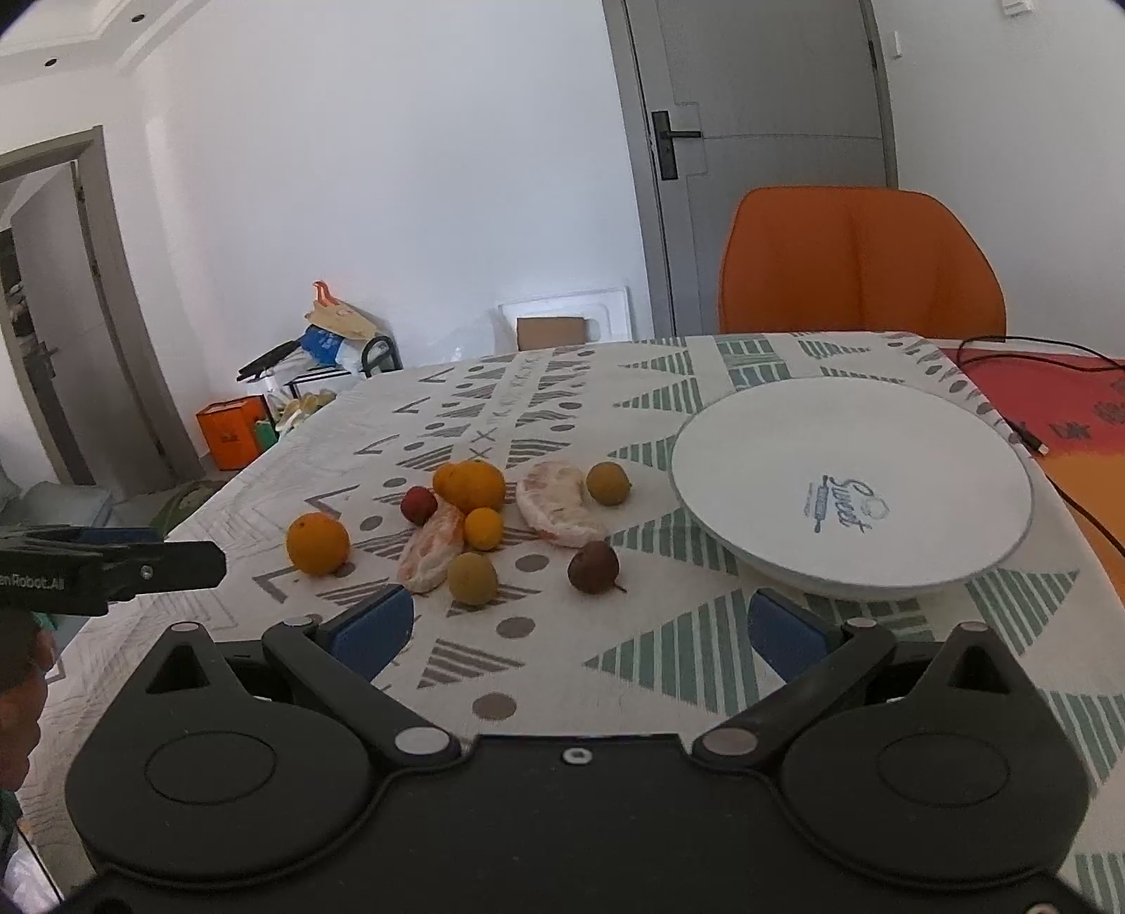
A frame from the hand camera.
1. Wedging a spacer between the large orange @ (x=318, y=543) and the dark brown fruit @ (x=595, y=568), should it be placed just right or left of the dark brown fruit @ (x=595, y=568) in the image?
Left
2. Which way should the large orange @ (x=318, y=543) slide to reach the nearer side edge of the photo, right or left?
Left
